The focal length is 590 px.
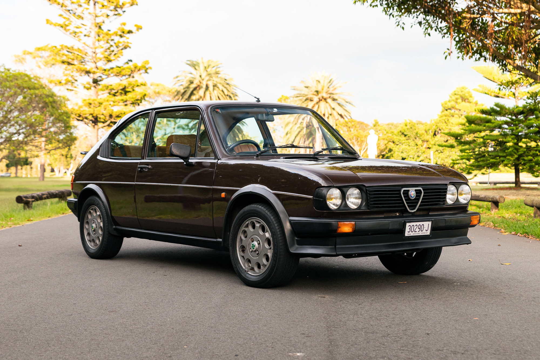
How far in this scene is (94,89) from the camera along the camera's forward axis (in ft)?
131

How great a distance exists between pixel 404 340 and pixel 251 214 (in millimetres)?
2080

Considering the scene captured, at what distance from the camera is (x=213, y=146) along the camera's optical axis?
243 inches

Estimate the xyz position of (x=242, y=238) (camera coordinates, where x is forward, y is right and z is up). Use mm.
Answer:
(5668, -262, -563)

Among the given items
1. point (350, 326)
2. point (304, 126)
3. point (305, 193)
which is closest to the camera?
point (350, 326)

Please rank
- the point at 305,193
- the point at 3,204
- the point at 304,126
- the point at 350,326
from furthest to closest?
the point at 3,204, the point at 304,126, the point at 305,193, the point at 350,326

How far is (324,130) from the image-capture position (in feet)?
22.6

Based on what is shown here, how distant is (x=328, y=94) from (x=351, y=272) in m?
50.5

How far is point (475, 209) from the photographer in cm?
1617

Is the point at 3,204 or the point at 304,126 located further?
the point at 3,204

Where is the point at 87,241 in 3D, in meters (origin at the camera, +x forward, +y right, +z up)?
(7.74, -2.39, -0.80)

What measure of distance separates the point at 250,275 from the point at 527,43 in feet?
35.3

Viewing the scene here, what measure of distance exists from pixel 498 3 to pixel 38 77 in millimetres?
27118

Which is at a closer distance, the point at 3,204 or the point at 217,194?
the point at 217,194

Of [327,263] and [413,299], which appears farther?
[327,263]

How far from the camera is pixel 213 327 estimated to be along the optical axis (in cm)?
423

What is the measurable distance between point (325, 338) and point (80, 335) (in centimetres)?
168

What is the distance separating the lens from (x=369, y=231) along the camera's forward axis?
5.03 meters

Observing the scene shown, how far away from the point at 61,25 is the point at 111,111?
20.8 feet

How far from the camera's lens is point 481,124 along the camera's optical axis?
24547mm

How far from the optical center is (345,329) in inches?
163

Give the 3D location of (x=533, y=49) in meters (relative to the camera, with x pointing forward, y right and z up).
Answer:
(14.77, 6.56, 3.26)

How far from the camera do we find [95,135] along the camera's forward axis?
136 feet
